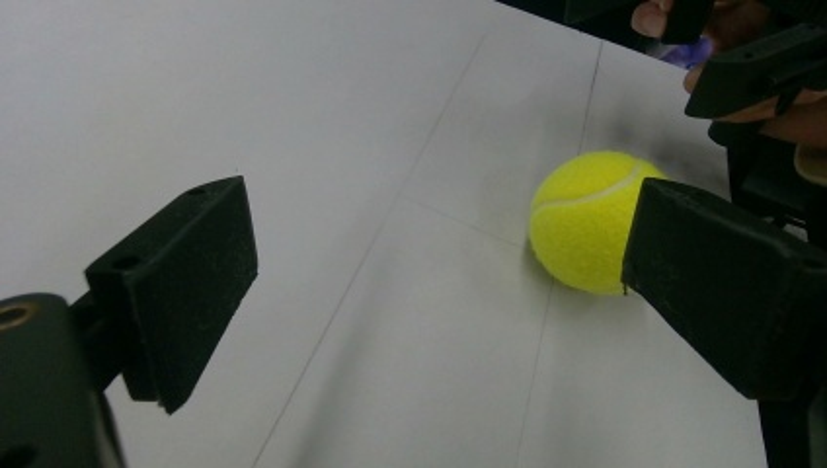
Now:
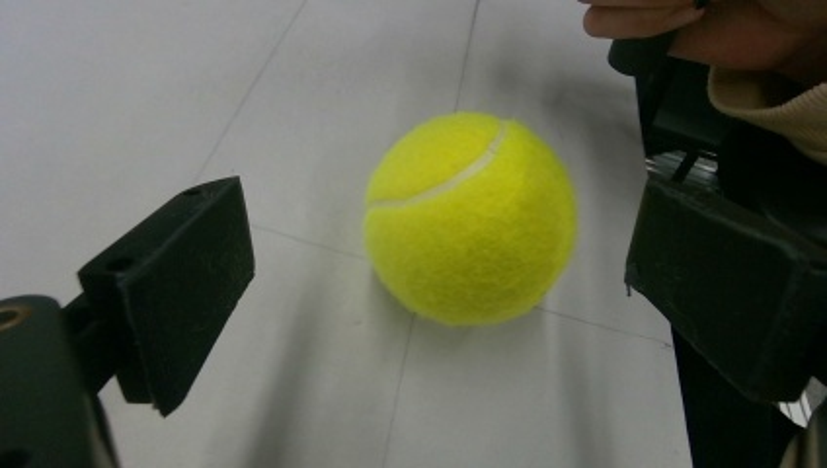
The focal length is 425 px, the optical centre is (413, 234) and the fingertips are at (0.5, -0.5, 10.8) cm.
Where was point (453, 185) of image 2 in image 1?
[607, 193]
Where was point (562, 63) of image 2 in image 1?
[669, 127]
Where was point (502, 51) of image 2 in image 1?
[618, 112]
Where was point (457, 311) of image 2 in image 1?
[586, 281]
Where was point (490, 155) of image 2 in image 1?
[632, 177]
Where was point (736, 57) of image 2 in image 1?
[819, 139]
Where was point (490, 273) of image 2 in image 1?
[613, 259]
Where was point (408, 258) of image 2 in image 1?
[571, 237]
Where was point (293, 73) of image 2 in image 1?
[464, 115]
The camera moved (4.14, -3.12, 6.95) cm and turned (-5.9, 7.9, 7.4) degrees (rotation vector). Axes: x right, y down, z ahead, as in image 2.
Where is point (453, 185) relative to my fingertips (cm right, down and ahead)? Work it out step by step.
In image 1: (607, 193)
Lens distortion: small
Corrected for the turn = (607, 193) rotated by (5.9, -7.9, -7.4) degrees = (534, 131)
Parallax in x = 534 − 453 = 81 px
Pixels from centre = 534 − 413 = 121 px
Depth = (focal length × move right − pixels from centre × move ahead) / parallax = (425 × 4.14 − 121 × 6.95) / 81 = (1759.5 − 840.95) / 81 = 918.55 / 81 = 11.3 cm
Right of the camera = (x − centre x) × depth / focal length = (453 − 413) × 11.3 / 425 = 1.1 cm
Down from the camera = (y − centre y) × depth / focal length = (185 − 234) × 11.3 / 425 = -1.3 cm
Offset = (right, down, depth) − fingertips = (1.1, -1.3, 11.3) − (0.5, -0.5, 10.8) = (0.6, -0.8, 0.5) cm
Between the fingers? maybe
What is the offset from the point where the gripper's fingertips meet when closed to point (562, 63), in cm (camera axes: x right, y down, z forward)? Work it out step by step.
In image 1: (669, 127)
Lens distortion: small, but the parallax is too slight for a reliable depth
Depth by eye ≈ 25.6 cm
Right of the camera ≈ 9.1 cm
Down from the camera ≈ -10.4 cm
Offset = (right, down, depth) − fingertips = (9.1, -10.4, 25.6) − (0.5, -0.5, 10.8) = (8.6, -9.9, 14.8) cm
Between the fingers? no
